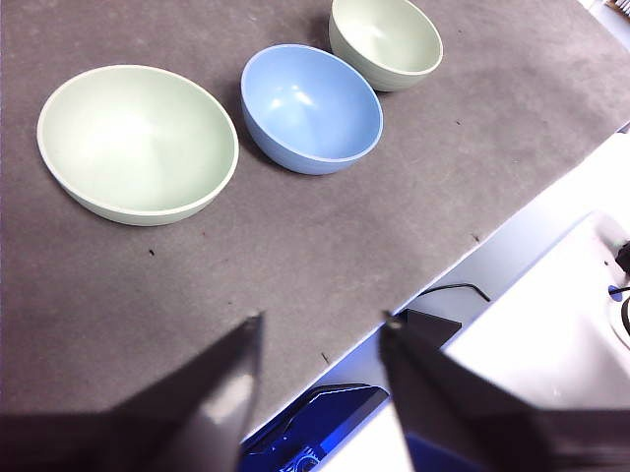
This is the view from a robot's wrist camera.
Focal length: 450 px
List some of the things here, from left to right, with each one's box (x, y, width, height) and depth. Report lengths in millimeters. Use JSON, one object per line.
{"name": "light green bowl", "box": [37, 65, 201, 161], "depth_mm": 381}
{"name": "blue bowl", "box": [241, 45, 142, 130], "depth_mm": 469}
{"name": "light green bowl", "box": [329, 0, 114, 91], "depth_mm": 563}

